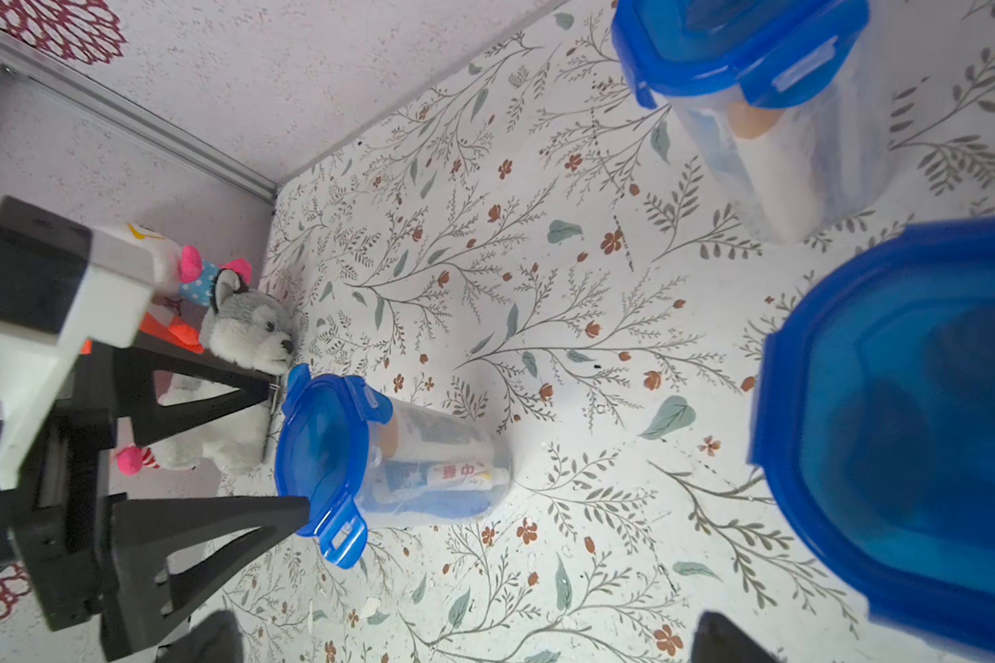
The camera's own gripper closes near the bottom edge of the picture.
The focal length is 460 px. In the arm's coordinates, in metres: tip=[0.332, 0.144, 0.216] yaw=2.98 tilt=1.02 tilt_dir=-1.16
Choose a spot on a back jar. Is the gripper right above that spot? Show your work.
Back jar: pixel (764, 116)
Where the gripper would land: (734, 589)
Gap right in the picture ≈ 0.064 m
Gap up in the picture ≈ 0.158 m
Picture right, in the arm's axes = (cos(yaw), sin(yaw)) = (cos(2.98), sin(2.98)) = (-0.987, 0.161)
Picture up, in the arm's axes = (-sin(yaw), cos(yaw)) = (-0.161, -0.987)
Move = gap right · picture right + gap up · picture up = 0.064 · (-0.987, 0.161) + 0.158 · (-0.161, -0.987) = (-0.089, -0.146) m
Goal = tip + move = (0.332, 0.144) + (-0.089, -0.146) = (0.243, -0.002) m
Length of the move = √((-0.089)² + (-0.146)²) = 0.171 m
Lined up (within 0.02 m)? 0.171 ≥ 0.02, so no
